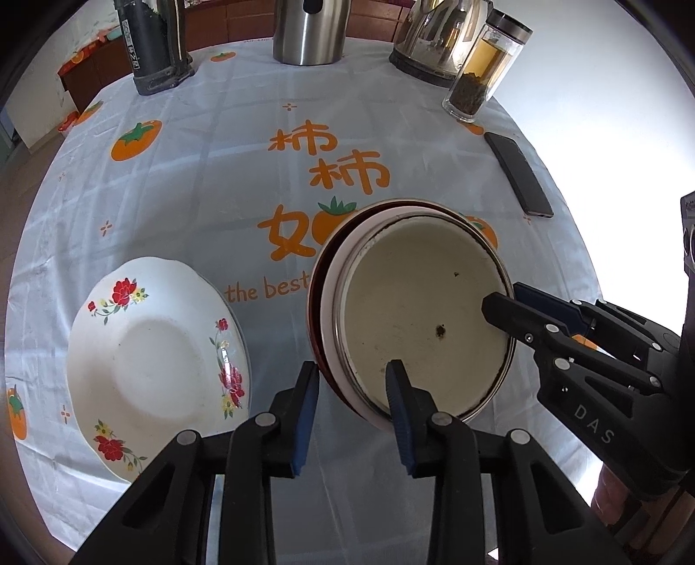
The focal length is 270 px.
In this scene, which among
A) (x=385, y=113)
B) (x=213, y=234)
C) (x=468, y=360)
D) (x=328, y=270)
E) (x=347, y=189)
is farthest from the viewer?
(x=385, y=113)

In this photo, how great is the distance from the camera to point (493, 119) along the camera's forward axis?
37.2 cm

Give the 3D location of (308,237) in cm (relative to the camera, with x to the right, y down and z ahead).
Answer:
(-3.8, -5.6, 23.3)

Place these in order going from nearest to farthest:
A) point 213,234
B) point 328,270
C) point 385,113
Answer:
1. point 328,270
2. point 213,234
3. point 385,113

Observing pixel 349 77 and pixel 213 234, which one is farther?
pixel 349 77

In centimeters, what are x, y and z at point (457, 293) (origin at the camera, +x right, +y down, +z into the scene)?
(6.6, -0.4, 15.5)

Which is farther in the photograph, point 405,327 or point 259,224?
point 259,224

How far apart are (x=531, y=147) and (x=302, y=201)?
1.552 feet

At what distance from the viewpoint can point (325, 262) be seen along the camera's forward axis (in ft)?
0.402

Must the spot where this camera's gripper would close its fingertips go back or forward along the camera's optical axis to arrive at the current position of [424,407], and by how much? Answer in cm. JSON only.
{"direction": "back", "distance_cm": 4.6}

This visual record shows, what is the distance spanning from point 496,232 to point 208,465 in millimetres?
333

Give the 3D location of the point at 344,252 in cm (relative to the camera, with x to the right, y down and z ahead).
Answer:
(-0.3, -2.1, 11.9)

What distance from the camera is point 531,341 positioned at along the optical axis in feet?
0.357

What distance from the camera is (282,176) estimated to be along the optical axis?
24.8 cm

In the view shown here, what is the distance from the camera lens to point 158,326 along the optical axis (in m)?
0.173

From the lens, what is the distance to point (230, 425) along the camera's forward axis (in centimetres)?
14.9

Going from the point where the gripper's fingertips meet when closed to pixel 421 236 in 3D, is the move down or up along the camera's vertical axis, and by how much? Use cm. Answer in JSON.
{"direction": "up", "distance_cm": 6.9}

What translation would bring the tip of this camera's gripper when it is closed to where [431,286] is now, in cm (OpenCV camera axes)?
(4.9, -4.2, 2.4)

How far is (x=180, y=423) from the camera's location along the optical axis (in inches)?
6.47

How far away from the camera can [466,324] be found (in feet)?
0.509

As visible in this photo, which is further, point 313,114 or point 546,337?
point 313,114

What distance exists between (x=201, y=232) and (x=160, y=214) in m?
0.063

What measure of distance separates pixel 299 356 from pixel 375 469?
11.3 centimetres

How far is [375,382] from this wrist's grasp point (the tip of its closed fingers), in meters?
0.018

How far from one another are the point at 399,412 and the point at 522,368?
8.77 inches

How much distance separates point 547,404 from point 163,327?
24.7 centimetres

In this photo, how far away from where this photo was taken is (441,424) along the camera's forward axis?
0.073 meters
